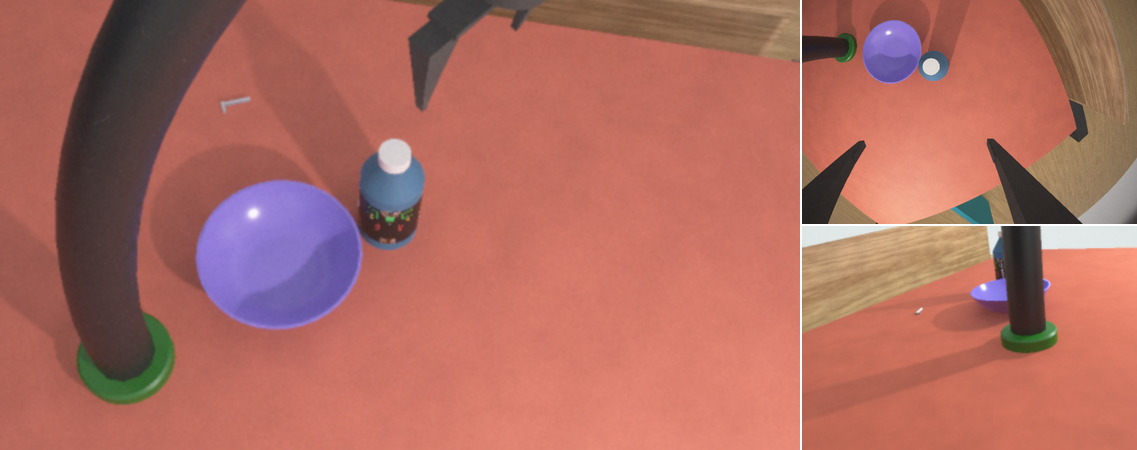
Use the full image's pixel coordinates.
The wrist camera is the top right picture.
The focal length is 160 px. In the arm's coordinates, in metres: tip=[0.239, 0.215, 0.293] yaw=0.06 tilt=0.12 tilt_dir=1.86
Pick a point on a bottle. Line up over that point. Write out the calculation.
Bottle: pixel (933, 65)
Spot straight below the gripper: (941, 84)
Error right in the picture ≈ -0.005 m
Error up in the picture ≈ 0.055 m
Picture right, in the arm's axes = (cos(yaw), sin(yaw)) = (cos(0.06), sin(0.06)) = (0.998, 0.060)
Picture up, in the arm's axes = (-sin(yaw), cos(yaw)) = (-0.060, 0.998)
Move = error right * picture right + error up * picture up = -0.005 * (0.998, 0.060) + 0.055 * (-0.060, 0.998) = (-0.008, 0.055) m
Target = tip + move = (0.239, 0.215) + (-0.008, 0.055) = (0.231, 0.270) m
Length of the move = sqrt((-0.008)^2 + 0.055^2) = 0.056 m
Lined up before moving (within 0.02 m)? 0.056 >= 0.02, so no
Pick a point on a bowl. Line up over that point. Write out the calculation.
Bowl: pixel (891, 51)
Spot straight below the gripper: (941, 84)
Error right in the picture ≈ -0.133 m
Error up in the picture ≈ 0.099 m
Picture right, in the arm's axes = (cos(yaw), sin(yaw)) = (cos(0.06), sin(0.06)) = (0.998, 0.060)
Picture up, in the arm's axes = (-sin(yaw), cos(yaw)) = (-0.060, 0.998)
Move = error right * picture right + error up * picture up = -0.133 * (0.998, 0.060) + 0.099 * (-0.060, 0.998) = (-0.139, 0.091) m
Target = tip + move = (0.239, 0.215) + (-0.139, 0.091) = (0.100, 0.306) m
Length of the move = sqrt((-0.139)^2 + 0.091^2) = 0.166 m
Lined up before moving (within 0.02 m)? 0.166 >= 0.02, so no
